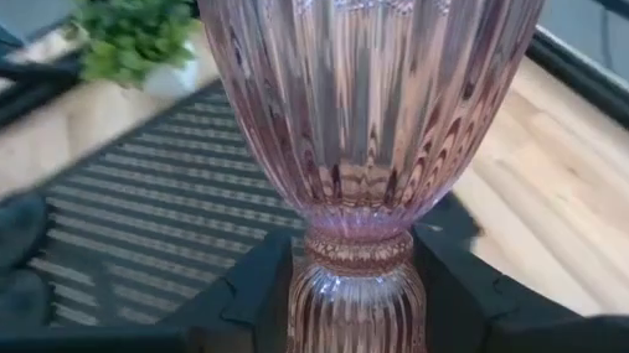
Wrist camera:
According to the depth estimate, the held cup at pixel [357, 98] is 7 cm from the camera.
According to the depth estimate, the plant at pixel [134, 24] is 43 cm from the camera.
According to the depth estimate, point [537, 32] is 42 cm from the camera.
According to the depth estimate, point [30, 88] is 60 cm from the camera.
